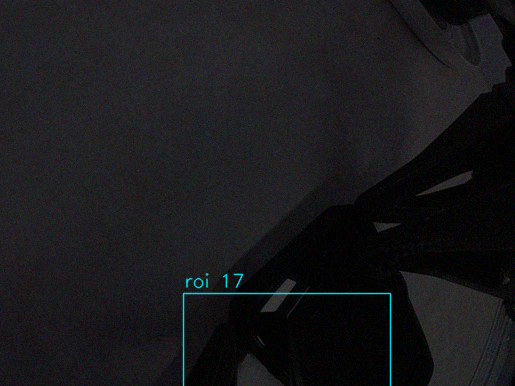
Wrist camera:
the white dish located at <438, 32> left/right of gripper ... right
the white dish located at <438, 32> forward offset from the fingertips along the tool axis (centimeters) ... 15.2
